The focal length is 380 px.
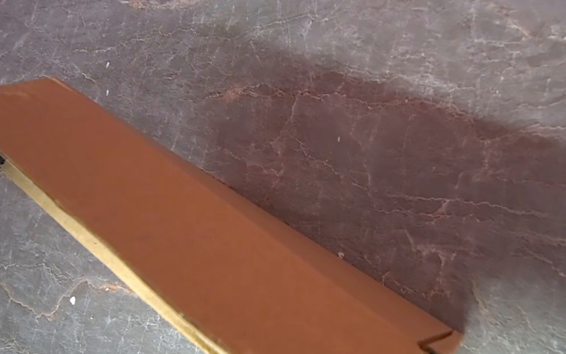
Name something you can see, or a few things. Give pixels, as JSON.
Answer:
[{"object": "paper box", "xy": [197, 240]}]

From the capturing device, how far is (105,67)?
428mm

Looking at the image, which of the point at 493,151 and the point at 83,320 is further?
the point at 83,320

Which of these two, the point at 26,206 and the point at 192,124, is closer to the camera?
the point at 192,124

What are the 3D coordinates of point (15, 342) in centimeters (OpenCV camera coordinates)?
(-23.0, 13.9, 37.8)

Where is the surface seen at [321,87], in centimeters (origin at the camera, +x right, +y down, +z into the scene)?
(3.2, -6.3, 30.2)

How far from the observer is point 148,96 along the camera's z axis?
15.28 inches

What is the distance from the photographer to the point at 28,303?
0.38m

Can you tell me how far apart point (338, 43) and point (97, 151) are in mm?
201

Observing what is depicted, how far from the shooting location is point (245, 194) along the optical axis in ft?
1.01

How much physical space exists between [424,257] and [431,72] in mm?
121

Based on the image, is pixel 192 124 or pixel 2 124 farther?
pixel 192 124

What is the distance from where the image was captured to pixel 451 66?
0.26m

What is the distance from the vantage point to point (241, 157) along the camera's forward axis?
0.32 m

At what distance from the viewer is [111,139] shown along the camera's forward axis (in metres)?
0.17

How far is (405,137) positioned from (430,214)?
54 millimetres

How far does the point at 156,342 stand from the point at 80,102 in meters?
0.19

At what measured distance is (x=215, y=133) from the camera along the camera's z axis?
33.9 centimetres
